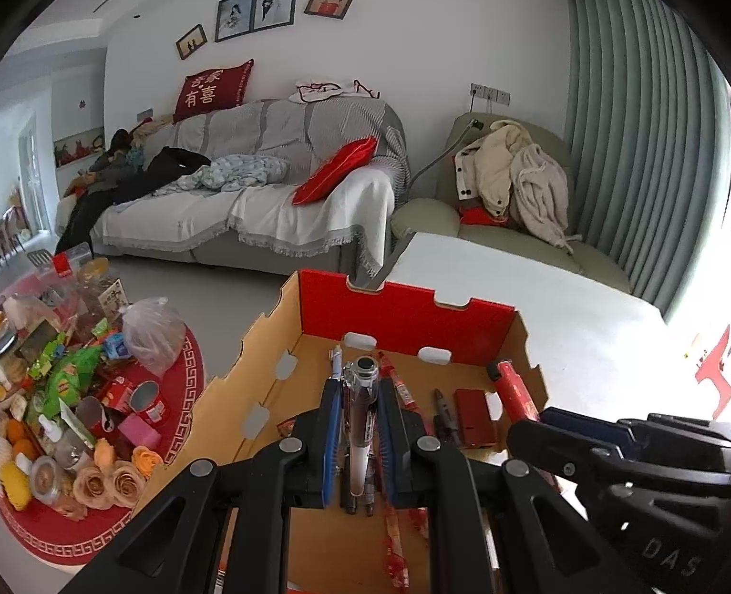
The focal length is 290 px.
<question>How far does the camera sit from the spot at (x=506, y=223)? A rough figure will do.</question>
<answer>1.15 m</answer>
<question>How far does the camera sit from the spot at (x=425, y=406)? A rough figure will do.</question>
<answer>0.28 m</answer>
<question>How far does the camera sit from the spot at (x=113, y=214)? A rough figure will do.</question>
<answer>1.24 m</answer>
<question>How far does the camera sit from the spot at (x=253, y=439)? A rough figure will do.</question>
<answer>0.23 m</answer>
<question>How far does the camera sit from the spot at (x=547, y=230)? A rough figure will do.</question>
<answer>1.02 m</answer>
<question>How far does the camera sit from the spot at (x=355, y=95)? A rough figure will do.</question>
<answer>1.42 m</answer>
